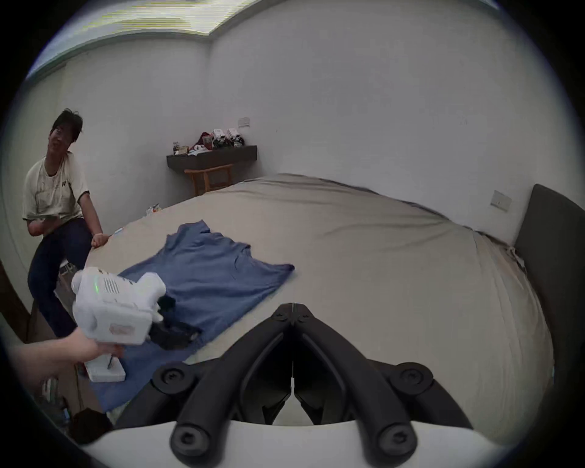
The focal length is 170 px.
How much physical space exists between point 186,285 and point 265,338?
383mm

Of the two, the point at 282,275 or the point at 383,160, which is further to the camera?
the point at 383,160

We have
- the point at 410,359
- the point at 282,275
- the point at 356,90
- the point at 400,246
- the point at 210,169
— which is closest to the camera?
the point at 410,359

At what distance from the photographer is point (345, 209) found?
783 mm

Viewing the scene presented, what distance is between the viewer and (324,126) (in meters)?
1.075

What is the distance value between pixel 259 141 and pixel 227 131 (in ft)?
1.160

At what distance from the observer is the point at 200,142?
130.1 cm

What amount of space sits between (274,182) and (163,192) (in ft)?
5.073

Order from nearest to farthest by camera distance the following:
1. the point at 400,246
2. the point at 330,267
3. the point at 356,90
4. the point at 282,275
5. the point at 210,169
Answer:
the point at 282,275 → the point at 330,267 → the point at 400,246 → the point at 356,90 → the point at 210,169

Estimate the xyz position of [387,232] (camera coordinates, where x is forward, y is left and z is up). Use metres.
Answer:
(0.619, -0.373, 0.009)

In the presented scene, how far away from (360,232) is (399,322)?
0.372 m

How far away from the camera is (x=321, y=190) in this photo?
1014mm

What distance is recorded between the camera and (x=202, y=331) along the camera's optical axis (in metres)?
0.266

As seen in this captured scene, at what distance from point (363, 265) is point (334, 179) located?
0.927 m

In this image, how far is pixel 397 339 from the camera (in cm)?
25.7

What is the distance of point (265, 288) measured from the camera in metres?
0.372

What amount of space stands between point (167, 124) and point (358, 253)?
2.275 metres

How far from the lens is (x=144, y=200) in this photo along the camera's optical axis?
5.071 feet

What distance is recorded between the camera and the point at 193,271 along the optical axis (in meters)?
0.404

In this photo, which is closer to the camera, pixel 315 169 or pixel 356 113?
pixel 356 113

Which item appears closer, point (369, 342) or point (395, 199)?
point (369, 342)

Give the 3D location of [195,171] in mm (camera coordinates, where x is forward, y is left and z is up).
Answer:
(1168, 756, 496)

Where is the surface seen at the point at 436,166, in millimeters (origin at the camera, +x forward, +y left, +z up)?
(759, -871, 413)
